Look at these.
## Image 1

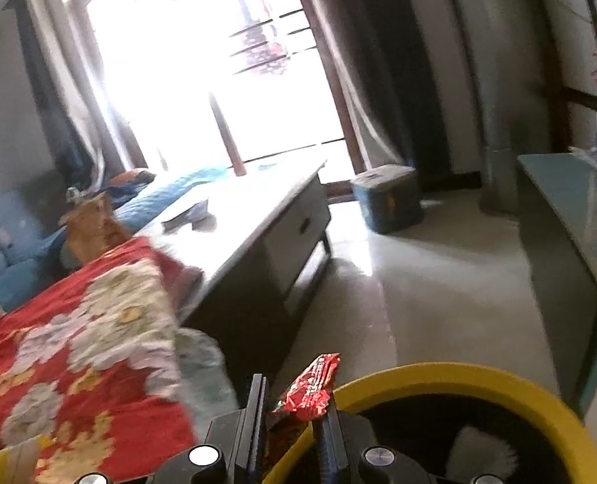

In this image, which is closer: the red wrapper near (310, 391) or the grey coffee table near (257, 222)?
The red wrapper
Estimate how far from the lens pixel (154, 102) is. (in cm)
240 centimetres
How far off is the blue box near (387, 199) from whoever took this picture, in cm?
158 centimetres
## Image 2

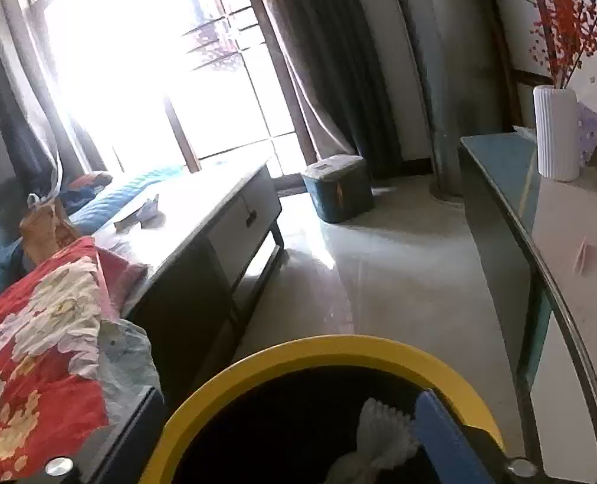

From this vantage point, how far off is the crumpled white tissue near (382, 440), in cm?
28 centimetres
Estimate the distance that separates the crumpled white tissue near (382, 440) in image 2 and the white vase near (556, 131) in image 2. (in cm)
68 centimetres
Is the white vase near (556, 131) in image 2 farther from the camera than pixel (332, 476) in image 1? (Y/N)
Y
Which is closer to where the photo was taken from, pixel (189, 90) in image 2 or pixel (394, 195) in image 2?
Pixel (394, 195) in image 2
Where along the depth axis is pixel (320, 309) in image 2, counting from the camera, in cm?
120 centimetres
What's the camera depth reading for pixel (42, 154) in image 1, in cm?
271 centimetres
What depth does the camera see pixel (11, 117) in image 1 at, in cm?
243 centimetres
